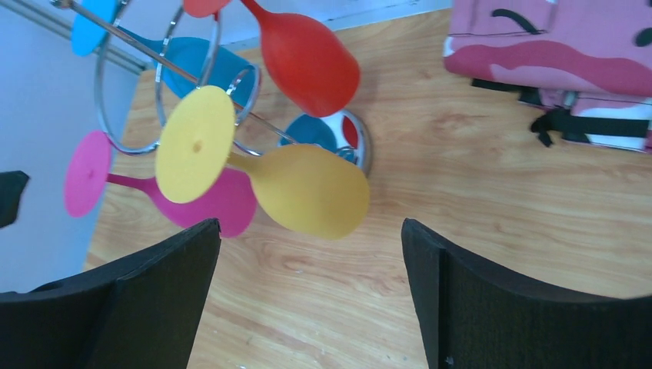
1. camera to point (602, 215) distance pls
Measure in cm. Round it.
28 cm
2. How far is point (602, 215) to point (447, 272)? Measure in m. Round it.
0.27 m
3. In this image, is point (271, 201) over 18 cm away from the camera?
yep
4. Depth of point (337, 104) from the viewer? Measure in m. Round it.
0.34 m
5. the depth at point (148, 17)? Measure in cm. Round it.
63 cm
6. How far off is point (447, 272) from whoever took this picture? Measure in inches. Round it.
4 in
